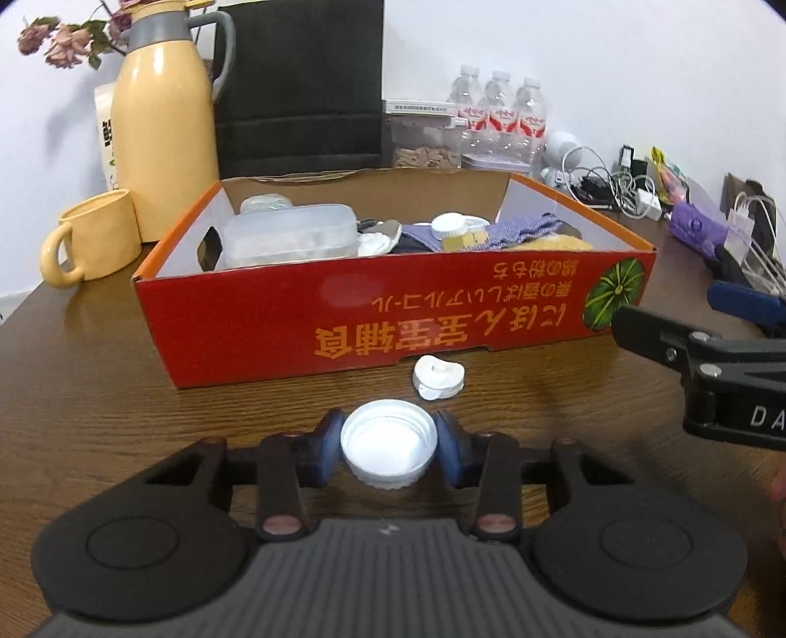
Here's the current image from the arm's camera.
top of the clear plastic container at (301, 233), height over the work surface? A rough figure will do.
about 3 in
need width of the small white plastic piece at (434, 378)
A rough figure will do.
about 1 in
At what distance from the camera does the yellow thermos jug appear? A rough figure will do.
about 13 in
